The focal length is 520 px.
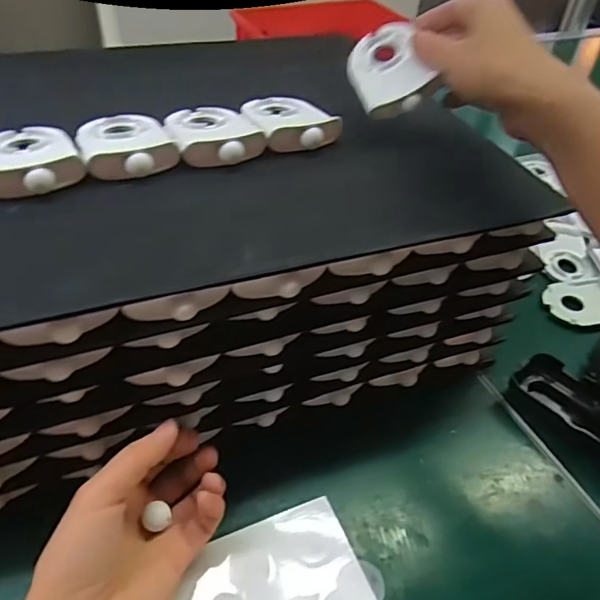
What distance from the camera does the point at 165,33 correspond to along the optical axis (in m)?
1.005

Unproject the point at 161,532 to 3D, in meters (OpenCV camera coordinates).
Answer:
(-0.080, 0.135, 0.304)

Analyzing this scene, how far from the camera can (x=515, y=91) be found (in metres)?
0.303

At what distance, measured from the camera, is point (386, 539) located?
13.46 inches

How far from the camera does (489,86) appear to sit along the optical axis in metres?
0.316

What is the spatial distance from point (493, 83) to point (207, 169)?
0.186 metres

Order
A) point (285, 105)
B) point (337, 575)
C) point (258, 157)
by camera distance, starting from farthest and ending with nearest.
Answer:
1. point (285, 105)
2. point (258, 157)
3. point (337, 575)

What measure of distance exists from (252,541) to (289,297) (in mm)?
160

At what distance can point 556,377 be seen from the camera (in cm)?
43.7

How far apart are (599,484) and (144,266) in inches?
13.95

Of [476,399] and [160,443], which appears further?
[476,399]

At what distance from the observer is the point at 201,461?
329 millimetres

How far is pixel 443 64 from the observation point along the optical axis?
0.347 meters

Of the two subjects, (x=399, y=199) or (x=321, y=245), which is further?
(x=399, y=199)

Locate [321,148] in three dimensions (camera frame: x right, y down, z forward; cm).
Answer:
(1.6, -11.1, 38.2)

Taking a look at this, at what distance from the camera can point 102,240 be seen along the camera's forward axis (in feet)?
0.974

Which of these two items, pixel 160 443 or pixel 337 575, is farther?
pixel 337 575

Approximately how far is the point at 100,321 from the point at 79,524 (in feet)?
0.330

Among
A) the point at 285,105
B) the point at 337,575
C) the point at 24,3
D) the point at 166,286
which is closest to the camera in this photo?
the point at 166,286

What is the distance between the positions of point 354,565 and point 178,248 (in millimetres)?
223

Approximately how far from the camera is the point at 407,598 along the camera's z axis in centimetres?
31.8

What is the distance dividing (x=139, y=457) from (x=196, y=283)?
0.327 feet

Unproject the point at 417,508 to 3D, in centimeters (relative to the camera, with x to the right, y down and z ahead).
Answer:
(8.0, 14.3, 35.9)
